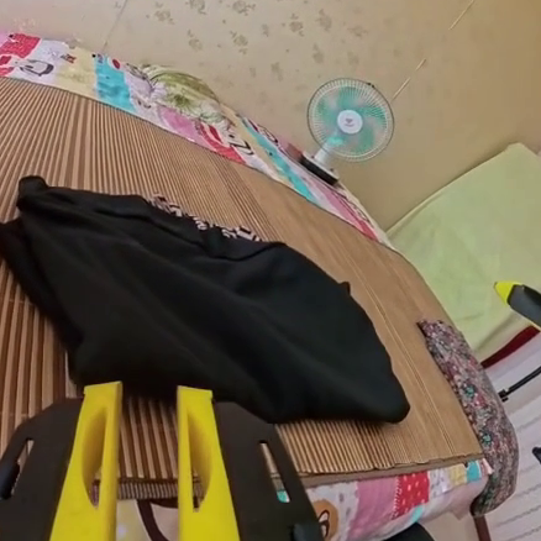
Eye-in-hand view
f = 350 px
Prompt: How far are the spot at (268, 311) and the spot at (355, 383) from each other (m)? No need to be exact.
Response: 0.14 meters.

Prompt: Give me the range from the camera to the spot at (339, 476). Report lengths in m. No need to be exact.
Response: 0.34 meters.

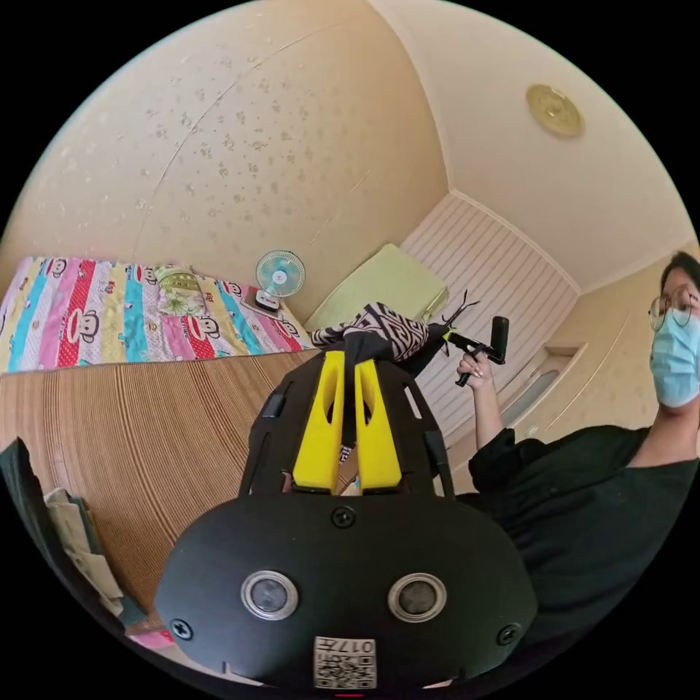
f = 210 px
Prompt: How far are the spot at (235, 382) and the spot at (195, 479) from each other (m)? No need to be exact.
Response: 0.52 meters.

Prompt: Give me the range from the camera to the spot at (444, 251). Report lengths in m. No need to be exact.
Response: 2.38 meters.

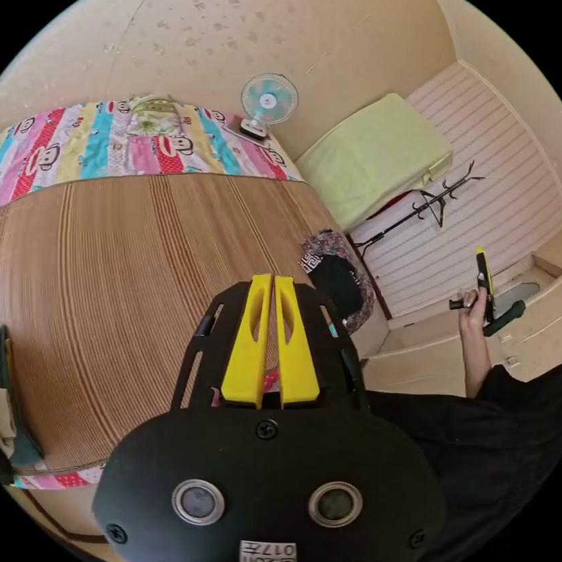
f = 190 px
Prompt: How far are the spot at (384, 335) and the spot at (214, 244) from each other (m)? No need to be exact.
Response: 2.59 meters.

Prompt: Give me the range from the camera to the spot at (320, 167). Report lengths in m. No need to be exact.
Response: 2.02 meters.

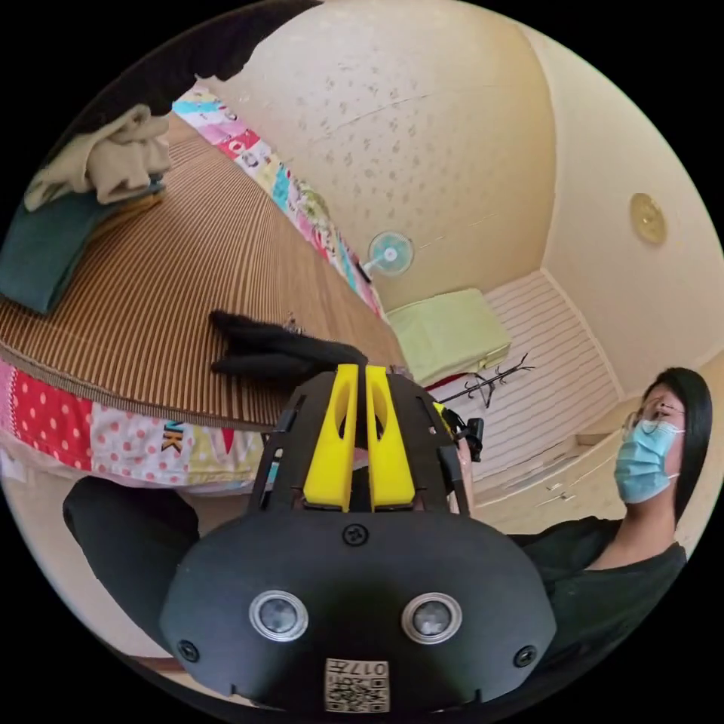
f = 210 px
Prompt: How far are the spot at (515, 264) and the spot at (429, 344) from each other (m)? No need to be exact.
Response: 1.79 meters.

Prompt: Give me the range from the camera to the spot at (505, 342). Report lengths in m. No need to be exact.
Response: 2.31 meters.

